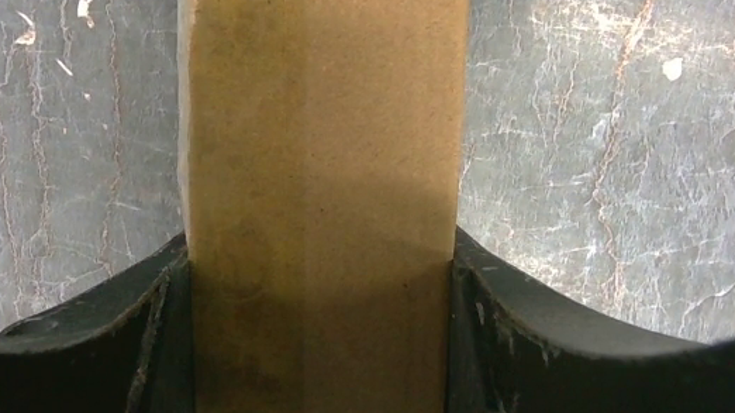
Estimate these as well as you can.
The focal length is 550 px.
please estimate depth for the express box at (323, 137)
(Unit: mm) Return JSON. -> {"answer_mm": 100}
